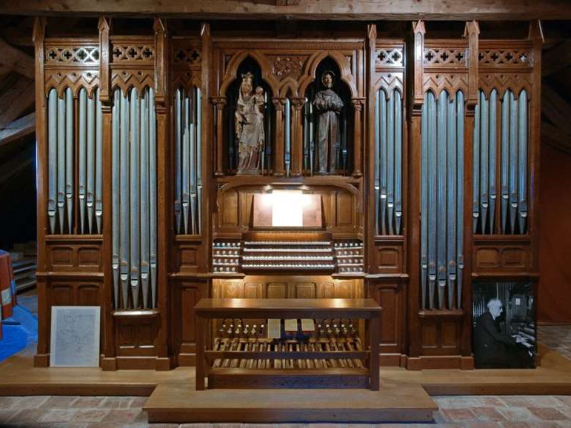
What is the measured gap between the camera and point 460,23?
634 centimetres

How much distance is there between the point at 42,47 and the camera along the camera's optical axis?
524 cm

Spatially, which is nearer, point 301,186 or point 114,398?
point 114,398

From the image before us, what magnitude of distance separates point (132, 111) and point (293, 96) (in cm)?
206

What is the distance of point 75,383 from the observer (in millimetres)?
4841

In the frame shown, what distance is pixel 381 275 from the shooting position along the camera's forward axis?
538 cm

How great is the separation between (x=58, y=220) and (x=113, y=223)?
0.75m

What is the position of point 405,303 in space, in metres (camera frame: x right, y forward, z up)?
(1.56, 5.44, -1.17)

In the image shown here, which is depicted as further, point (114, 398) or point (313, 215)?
point (313, 215)

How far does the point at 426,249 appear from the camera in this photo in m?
5.35

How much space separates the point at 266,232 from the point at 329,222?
90 centimetres

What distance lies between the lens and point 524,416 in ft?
14.2

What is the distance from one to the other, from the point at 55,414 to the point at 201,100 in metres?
3.92

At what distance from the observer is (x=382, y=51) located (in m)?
5.39

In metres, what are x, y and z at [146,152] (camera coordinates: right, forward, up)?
(-1.75, 5.26, 0.77)

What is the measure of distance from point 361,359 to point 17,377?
409 cm

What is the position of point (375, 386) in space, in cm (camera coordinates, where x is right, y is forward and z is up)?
(97, 451, -186)

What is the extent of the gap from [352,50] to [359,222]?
7.44 feet

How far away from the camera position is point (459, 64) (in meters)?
5.28

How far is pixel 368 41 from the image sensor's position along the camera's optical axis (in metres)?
5.38
